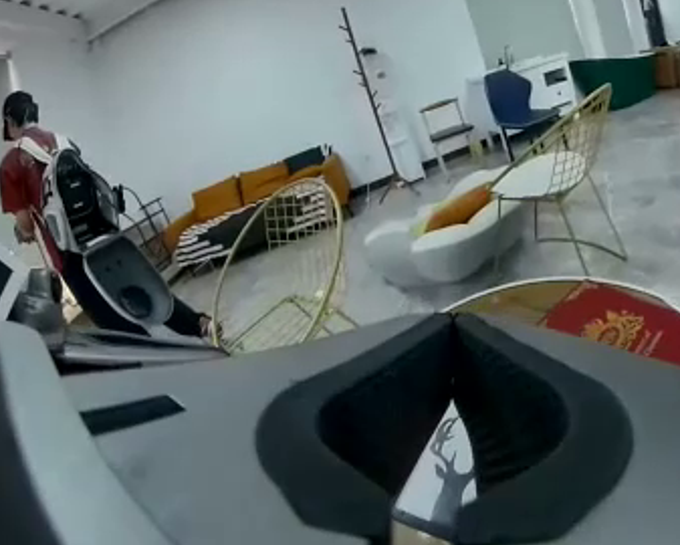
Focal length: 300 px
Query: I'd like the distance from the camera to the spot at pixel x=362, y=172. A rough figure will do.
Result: Depth: 305 cm.
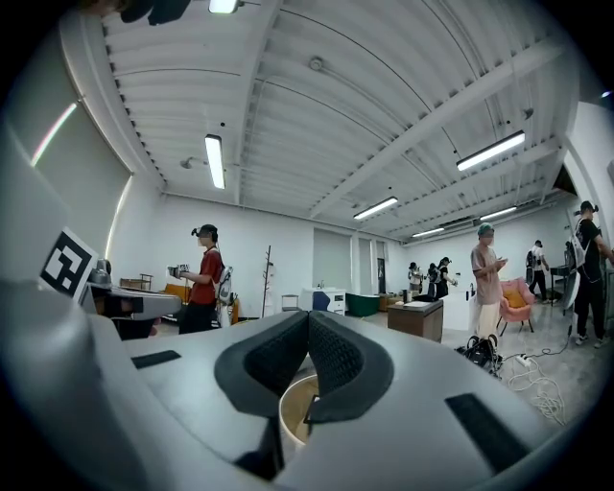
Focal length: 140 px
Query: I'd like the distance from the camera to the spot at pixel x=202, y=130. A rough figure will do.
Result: Depth: 144 cm.
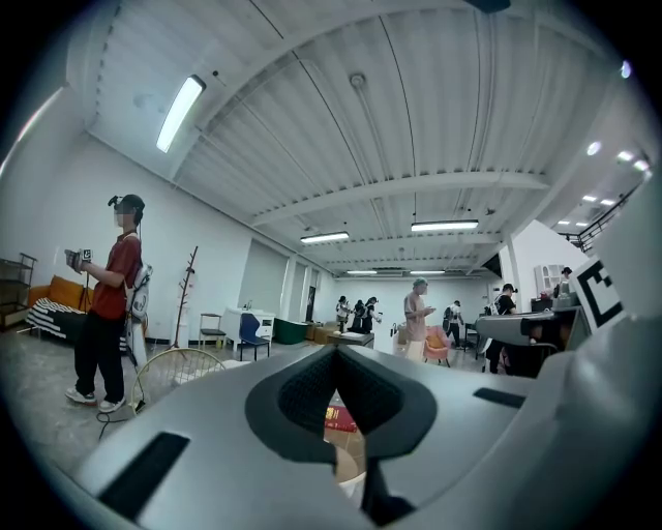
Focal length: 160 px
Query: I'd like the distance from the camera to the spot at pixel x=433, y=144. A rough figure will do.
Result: Depth: 129 cm.
